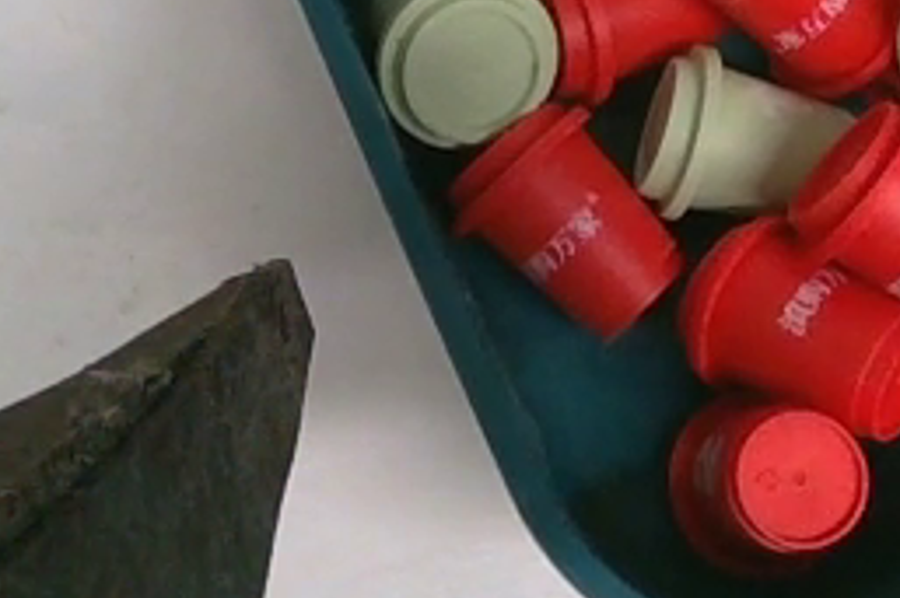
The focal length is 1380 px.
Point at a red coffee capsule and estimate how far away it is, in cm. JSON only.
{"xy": [541, 194], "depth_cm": 26.9}
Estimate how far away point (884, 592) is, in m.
0.241
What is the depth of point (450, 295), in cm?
22.8
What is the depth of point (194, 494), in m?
0.117
